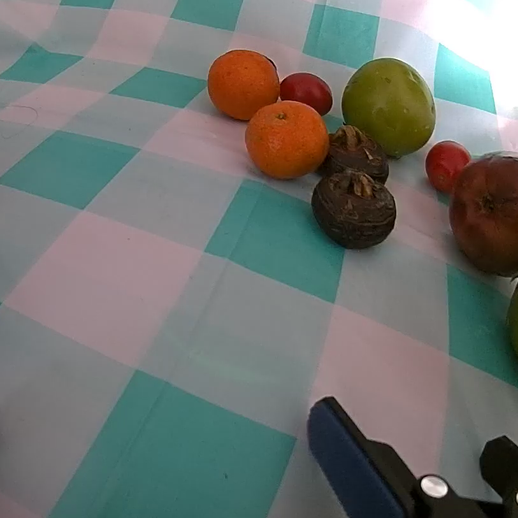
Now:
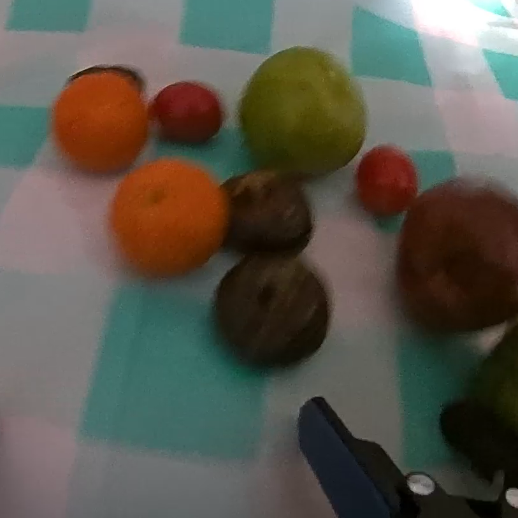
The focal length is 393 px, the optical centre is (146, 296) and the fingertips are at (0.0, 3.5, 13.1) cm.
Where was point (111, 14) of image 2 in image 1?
[254, 21]
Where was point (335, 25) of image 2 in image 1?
[422, 57]
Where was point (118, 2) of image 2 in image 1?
[260, 13]
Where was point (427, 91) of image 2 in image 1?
[491, 116]
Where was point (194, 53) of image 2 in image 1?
[313, 60]
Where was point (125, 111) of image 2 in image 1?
[263, 76]
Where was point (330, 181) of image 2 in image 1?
[405, 160]
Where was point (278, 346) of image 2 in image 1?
[357, 221]
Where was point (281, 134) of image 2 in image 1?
[369, 115]
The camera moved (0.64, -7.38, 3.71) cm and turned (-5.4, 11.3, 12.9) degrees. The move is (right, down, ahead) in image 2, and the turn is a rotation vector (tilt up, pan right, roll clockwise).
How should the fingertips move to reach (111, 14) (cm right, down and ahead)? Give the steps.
Same point in image 1: (254, 21)
Lens distortion: too large to triangulate
Depth ≈ 18.7 cm
Right of the camera ≈ -2.0 cm
Down from the camera ≈ -16.6 cm
From the fingertips = (right, down, depth) − fingertips = (-2.0, -16.6, 18.7) − (0.0, 3.5, 13.1) = (-2.0, -20.1, 5.6) cm
Between the fingers? no
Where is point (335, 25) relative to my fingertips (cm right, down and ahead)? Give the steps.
Same point in image 1: (422, 57)
Lens distortion: too large to triangulate
Depth ≈ 17.4 cm
Right of the camera ≈ 11.4 cm
Down from the camera ≈ -16.3 cm
From the fingertips = (right, down, depth) − fingertips = (11.4, -16.3, 17.4) − (0.0, 3.5, 13.1) = (11.4, -19.8, 4.3) cm
Between the fingers? no
